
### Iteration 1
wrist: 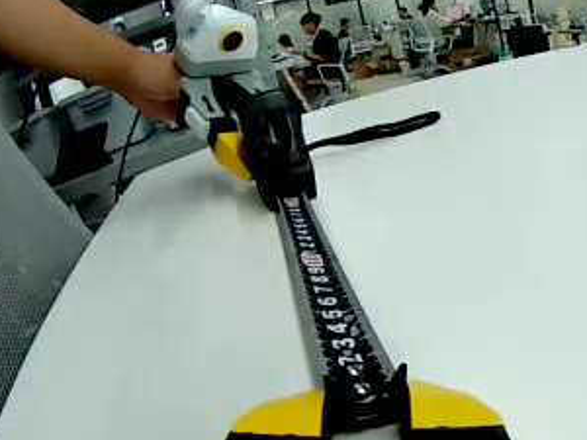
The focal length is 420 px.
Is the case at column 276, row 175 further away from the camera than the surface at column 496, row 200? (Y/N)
Y.

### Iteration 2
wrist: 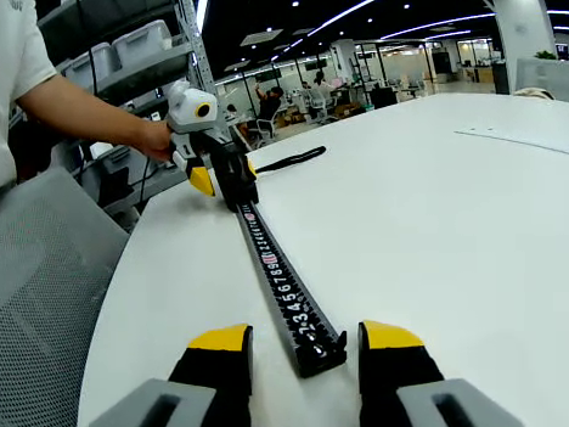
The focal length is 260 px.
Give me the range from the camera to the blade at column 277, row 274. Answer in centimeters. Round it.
Roughly 17cm.
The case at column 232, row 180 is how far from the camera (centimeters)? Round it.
Roughly 32cm.
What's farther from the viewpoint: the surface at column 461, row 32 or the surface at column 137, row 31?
The surface at column 461, row 32.
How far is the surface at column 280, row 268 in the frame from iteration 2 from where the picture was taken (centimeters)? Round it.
Roughly 18cm.

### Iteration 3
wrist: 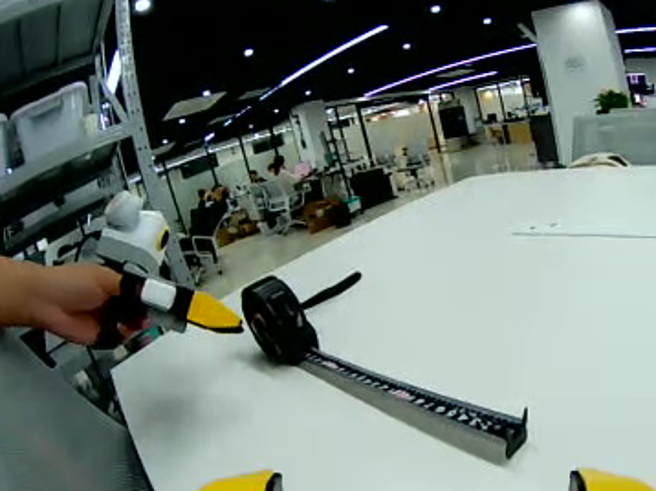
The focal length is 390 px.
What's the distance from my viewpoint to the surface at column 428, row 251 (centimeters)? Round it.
Roughly 60cm.
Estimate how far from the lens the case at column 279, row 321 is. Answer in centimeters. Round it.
Roughly 39cm.
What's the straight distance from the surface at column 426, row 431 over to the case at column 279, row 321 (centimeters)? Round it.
Roughly 20cm.

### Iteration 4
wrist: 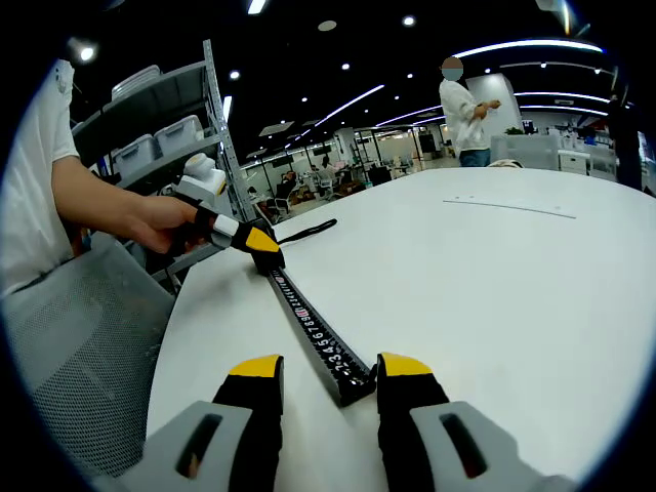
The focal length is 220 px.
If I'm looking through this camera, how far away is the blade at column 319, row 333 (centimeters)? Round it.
Roughly 16cm.

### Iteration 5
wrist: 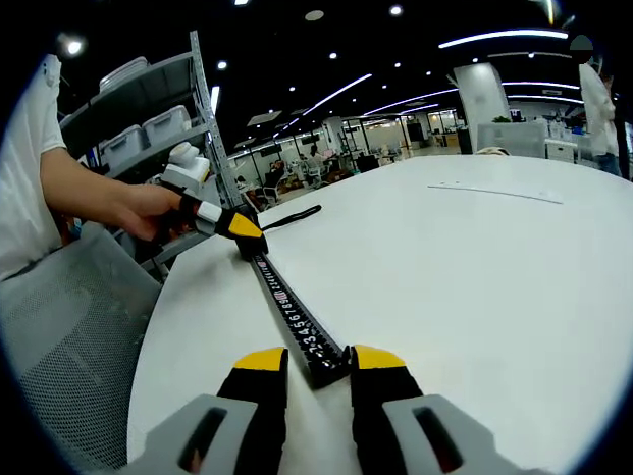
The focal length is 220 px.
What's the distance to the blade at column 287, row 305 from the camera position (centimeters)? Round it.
Roughly 17cm.
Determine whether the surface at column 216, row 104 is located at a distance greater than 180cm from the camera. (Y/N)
Y.
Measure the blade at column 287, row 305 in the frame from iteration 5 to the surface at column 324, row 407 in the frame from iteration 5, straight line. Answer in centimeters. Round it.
Roughly 10cm.
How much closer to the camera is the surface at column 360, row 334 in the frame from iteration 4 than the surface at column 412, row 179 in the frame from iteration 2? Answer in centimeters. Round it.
10cm.
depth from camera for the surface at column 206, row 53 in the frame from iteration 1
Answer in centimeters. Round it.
Roughly 36cm.
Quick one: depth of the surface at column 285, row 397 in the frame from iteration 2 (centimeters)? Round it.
Roughly 10cm.
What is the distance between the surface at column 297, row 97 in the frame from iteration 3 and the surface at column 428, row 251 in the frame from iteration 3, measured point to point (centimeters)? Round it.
Roughly 612cm.
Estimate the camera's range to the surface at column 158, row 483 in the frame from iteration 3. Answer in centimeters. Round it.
Roughly 27cm.
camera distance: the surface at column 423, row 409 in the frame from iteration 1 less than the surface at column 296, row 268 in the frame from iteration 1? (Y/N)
Y.
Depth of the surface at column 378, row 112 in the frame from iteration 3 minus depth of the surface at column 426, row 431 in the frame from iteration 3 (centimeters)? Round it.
Roughly 557cm.
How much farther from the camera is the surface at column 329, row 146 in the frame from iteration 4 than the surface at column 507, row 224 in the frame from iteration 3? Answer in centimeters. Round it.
501cm.
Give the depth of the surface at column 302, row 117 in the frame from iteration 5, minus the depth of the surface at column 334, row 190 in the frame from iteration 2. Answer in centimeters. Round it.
519cm.
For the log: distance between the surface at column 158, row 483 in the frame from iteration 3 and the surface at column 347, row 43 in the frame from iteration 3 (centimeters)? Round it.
Roughly 554cm.
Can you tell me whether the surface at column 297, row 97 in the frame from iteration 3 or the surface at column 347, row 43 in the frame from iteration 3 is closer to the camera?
The surface at column 347, row 43 in the frame from iteration 3.
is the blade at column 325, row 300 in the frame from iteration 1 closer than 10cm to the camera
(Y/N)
N.
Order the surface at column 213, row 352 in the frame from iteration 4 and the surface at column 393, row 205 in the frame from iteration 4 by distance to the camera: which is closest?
The surface at column 213, row 352 in the frame from iteration 4.
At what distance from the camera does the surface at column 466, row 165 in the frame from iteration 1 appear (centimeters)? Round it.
Roughly 29cm.
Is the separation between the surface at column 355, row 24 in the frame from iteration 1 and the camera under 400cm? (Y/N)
N.
